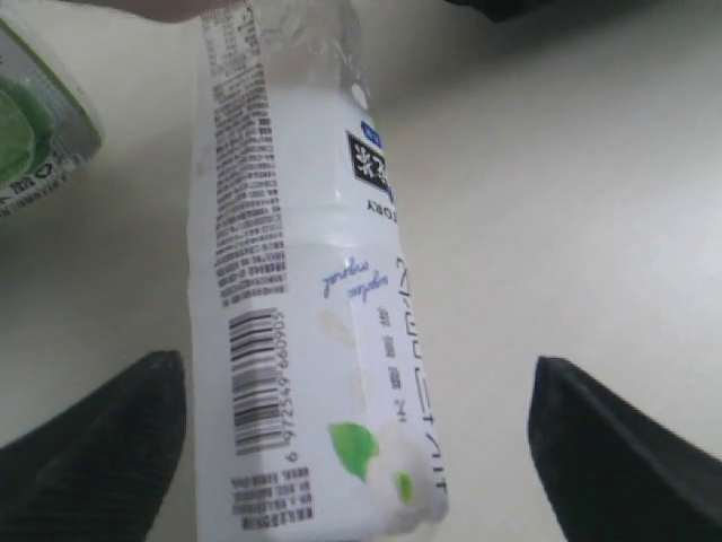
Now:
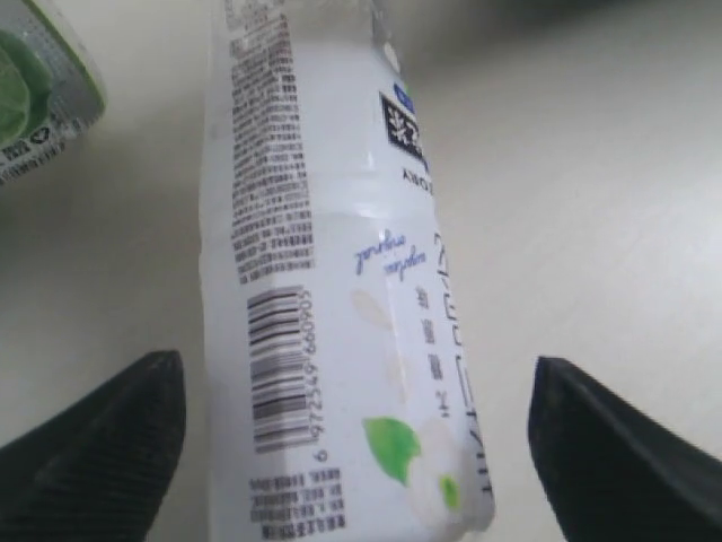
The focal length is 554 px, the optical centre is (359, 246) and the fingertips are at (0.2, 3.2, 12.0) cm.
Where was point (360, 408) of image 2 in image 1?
[326, 415]
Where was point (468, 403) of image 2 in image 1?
[425, 409]
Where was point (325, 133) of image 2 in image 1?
[297, 171]
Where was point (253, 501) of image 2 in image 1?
[234, 497]
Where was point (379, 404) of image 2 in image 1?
[343, 411]
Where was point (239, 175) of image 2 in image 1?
[222, 209]
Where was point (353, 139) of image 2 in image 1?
[322, 176]
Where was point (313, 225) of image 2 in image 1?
[285, 254]
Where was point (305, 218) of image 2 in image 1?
[278, 248]
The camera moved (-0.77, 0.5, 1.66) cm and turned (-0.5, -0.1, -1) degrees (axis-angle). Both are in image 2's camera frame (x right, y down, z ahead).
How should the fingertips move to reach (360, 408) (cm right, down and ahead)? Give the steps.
Same point in image 1: (326, 415)
Lens distortion: small
Without the rotation = (326, 415) rotated by (0.5, 0.1, 1) degrees = (324, 409)
Parallax in x = 324 - 360 = -36 px
Pixels from centre = 324 - 359 = -35 px
Depth = (focal length · move right - pixels from centre · move ahead) / parallax = (554 · (-0.77) - (-35) · 1.66) / (-36) = (-426.58 - (-58.1)) / (-36) = -368.48 / (-36) = 10.2 cm
Right of the camera = (x - centre x) · depth / focal length = (360 - 359) · 10.2 / 554 = 0.0 cm
Down from the camera = (y - centre y) · depth / focal length = (408 - 246) · 10.2 / 554 = 3.0 cm
From the fingertips = (right, down, depth) - fingertips = (0.0, 3.0, 10.2) - (0.2, 3.2, 12.0) = (-0.2, -0.2, -1.8) cm
Would closing now pinch that exact spot? yes
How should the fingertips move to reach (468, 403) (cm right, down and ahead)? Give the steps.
Same point in image 1: (425, 409)
Lens distortion: small
Without the rotation = (425, 409) rotated by (0.5, 0.1, 1) degrees = (423, 405)
Parallax in x = 423 - 468 = -45 px
Pixels from centre = 423 - 359 = 64 px
Depth = (focal length · move right - pixels from centre · move ahead) / parallax = (554 · (-0.77) - 64 · 1.66) / (-45) = (-426.58 - 106.24) / (-45) = -532.82 / (-45) = 11.8 cm
Right of the camera = (x - centre x) · depth / focal length = (468 - 359) · 11.8 / 554 = 2.3 cm
Down from the camera = (y - centre y) · depth / focal length = (403 - 246) · 11.8 / 554 = 3.3 cm
From the fingertips = (right, down, depth) - fingertips = (2.3, 3.3, 11.8) - (0.2, 3.2, 12.0) = (2.1, 0.1, -0.2) cm
Would closing now pinch that exact spot? maybe
